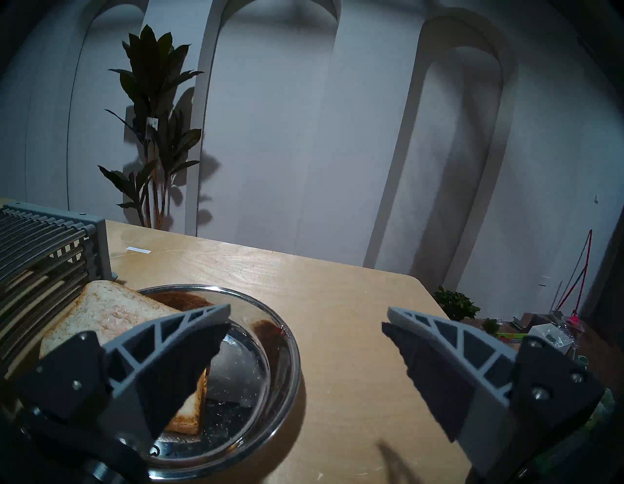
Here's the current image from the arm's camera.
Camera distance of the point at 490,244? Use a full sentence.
Looking through the camera, the point at 490,244 is about 163.8 centimeters away.

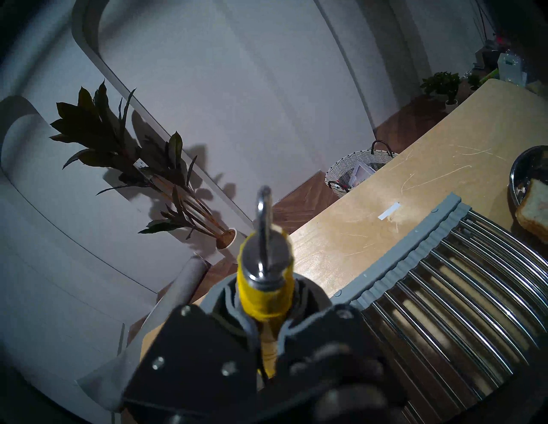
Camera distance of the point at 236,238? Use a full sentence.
Looking through the camera, the point at 236,238 is about 157.1 centimeters away.

